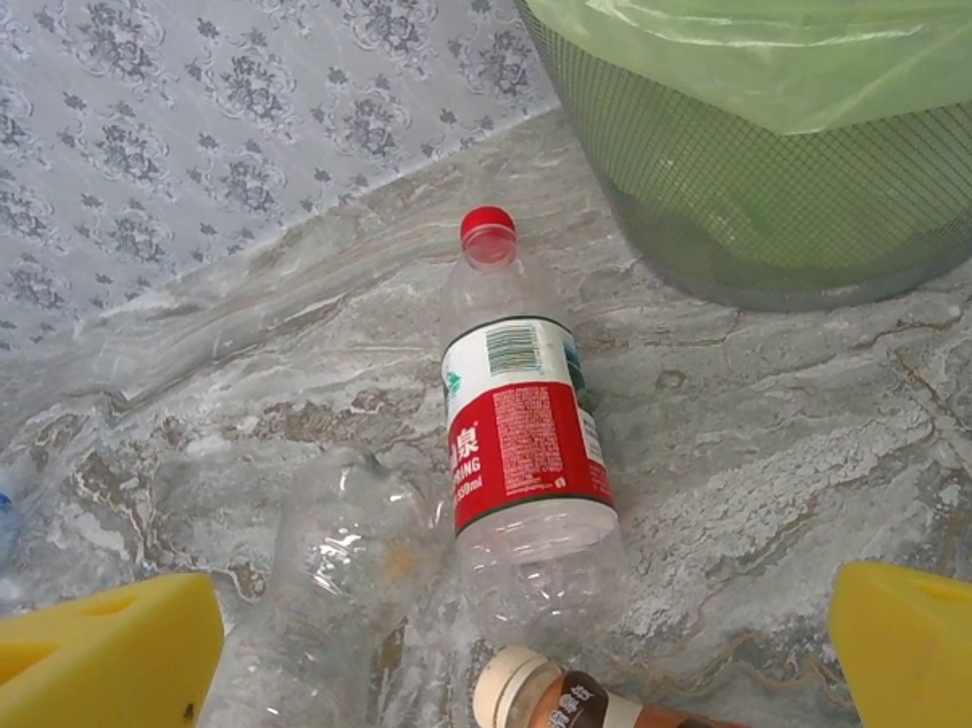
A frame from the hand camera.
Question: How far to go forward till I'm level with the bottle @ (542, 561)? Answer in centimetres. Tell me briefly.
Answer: 11.0 centimeters forward.

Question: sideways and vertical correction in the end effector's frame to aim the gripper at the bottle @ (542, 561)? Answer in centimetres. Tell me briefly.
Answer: Go 0.8 centimeters to the right and 9.4 centimeters down.

